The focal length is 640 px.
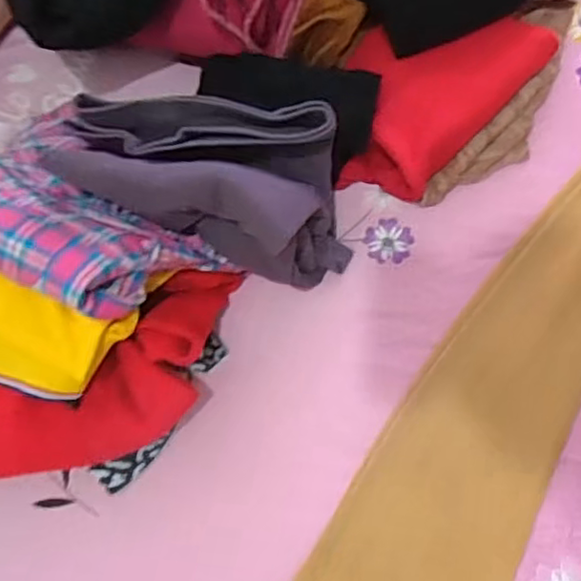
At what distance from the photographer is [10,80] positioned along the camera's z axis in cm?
68.5

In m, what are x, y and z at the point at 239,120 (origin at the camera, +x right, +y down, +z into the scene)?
(-0.040, -0.142, 0.542)

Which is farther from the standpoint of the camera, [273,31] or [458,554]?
[273,31]

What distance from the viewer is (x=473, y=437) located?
55.9 centimetres

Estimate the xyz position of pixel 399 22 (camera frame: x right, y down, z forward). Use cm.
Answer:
(11.1, -27.1, 63.5)

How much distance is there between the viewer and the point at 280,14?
0.62 m

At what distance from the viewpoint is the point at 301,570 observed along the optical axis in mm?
543

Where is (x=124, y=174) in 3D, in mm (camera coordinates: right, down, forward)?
(-125, -89, 509)

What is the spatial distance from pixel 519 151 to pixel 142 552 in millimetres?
505

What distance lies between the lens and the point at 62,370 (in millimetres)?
525

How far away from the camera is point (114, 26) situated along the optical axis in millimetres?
569

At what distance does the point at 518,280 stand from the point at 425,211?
0.366 ft

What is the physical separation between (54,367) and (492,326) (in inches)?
14.63

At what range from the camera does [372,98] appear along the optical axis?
0.58 metres

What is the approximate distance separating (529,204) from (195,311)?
0.34 metres

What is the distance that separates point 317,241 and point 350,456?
0.20 m

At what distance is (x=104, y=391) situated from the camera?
1.777 ft

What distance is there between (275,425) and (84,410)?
15.9cm

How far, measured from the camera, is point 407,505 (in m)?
0.55

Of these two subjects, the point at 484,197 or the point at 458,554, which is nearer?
the point at 458,554
